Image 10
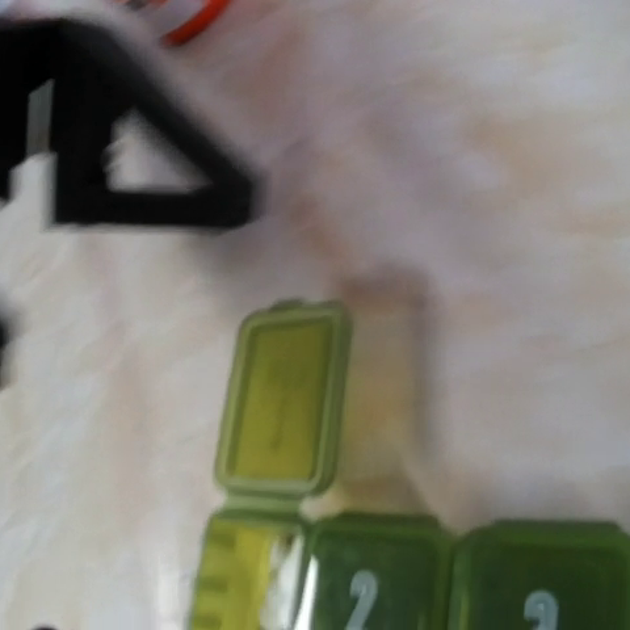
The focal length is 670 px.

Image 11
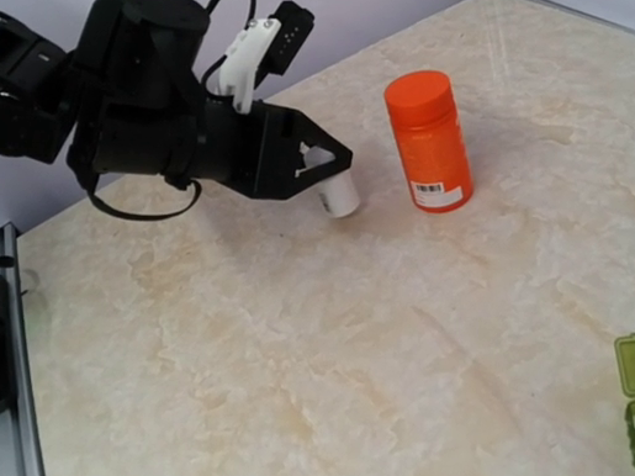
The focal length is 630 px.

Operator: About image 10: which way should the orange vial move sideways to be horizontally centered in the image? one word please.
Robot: right
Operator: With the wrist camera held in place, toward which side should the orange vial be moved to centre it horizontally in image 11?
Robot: left
